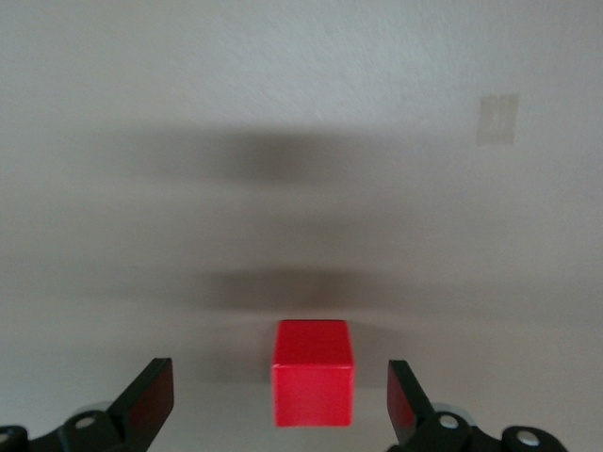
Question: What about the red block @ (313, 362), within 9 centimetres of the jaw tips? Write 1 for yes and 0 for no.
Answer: 1

